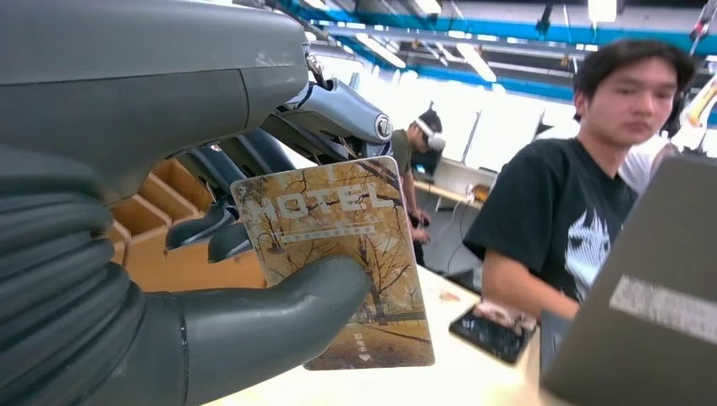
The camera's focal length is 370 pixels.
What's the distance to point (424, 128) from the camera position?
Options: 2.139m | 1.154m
2.139m
